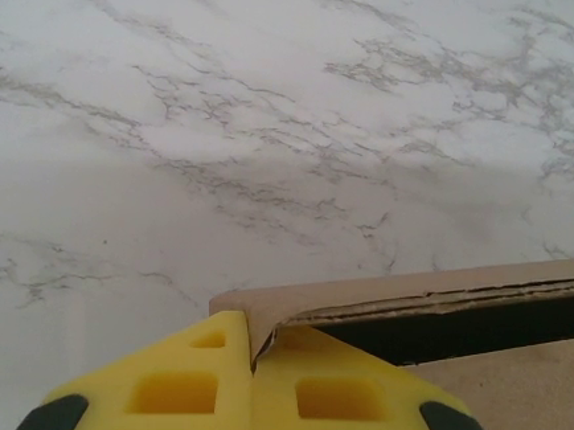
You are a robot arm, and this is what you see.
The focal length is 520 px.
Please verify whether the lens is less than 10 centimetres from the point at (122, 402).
yes

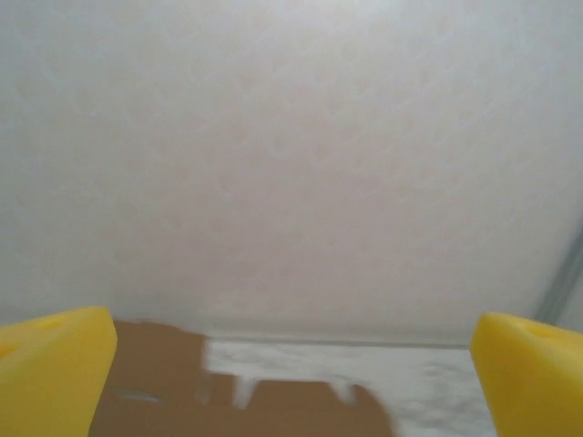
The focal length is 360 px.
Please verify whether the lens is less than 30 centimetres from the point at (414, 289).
no

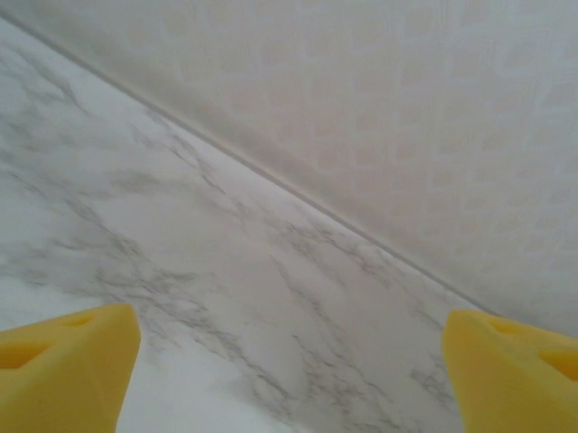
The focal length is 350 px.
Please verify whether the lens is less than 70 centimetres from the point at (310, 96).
yes

